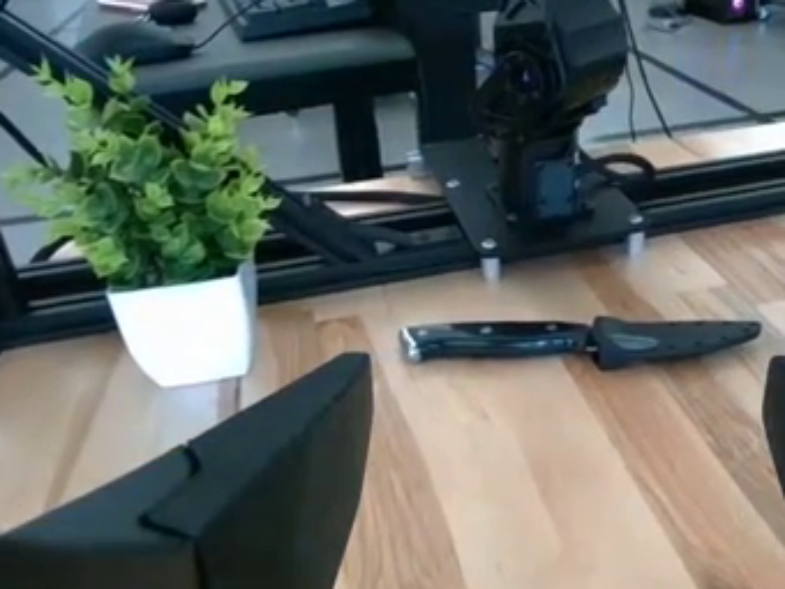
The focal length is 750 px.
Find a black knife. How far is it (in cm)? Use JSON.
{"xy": [619, 343], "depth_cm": 41.4}
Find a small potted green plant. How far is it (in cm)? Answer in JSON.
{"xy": [158, 204], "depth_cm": 35.1}
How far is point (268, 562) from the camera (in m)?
0.072
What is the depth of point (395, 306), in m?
0.483
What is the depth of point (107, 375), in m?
0.430
